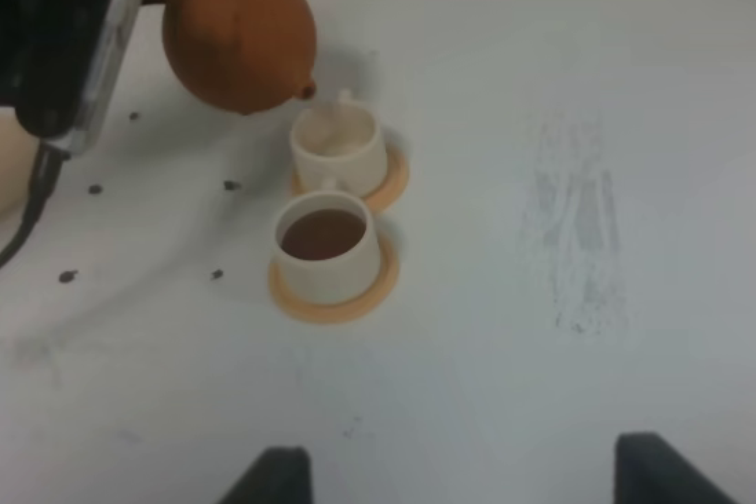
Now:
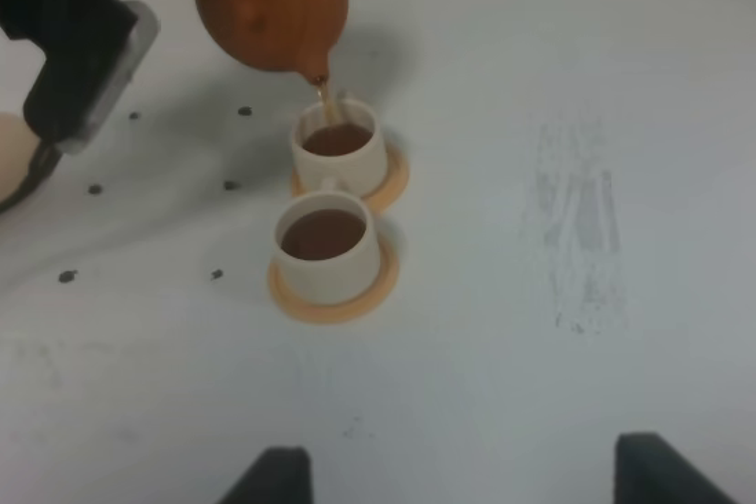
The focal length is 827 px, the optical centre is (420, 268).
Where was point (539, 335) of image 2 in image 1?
[538, 335]
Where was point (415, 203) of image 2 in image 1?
[414, 203]
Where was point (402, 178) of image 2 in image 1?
[402, 178]
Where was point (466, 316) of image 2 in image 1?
[465, 316]
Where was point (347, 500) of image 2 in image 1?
[347, 500]
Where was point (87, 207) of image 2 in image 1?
[87, 208]
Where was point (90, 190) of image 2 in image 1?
[89, 190]
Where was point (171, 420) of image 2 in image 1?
[171, 421]
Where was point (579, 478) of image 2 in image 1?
[578, 478]
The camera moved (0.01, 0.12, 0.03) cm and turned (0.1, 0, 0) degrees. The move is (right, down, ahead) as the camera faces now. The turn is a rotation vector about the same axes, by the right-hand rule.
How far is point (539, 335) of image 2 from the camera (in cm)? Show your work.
Match in image 1: (538, 335)
Lens distortion: small
Without the rotation = (538, 335) rotated by (-0.1, 0, 0) degrees = (538, 336)
Shift in x = 538 − 539 = -1 px, too small to triangulate
Estimated depth ≈ 43.0 cm
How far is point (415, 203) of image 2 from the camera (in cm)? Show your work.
Match in image 1: (414, 203)
Lens distortion: small
Without the rotation = (414, 203) rotated by (-0.1, 0, 0) degrees = (414, 204)
Shift in x = 414 − 415 = -1 px, too small to triangulate
Estimated depth ≈ 50.2 cm
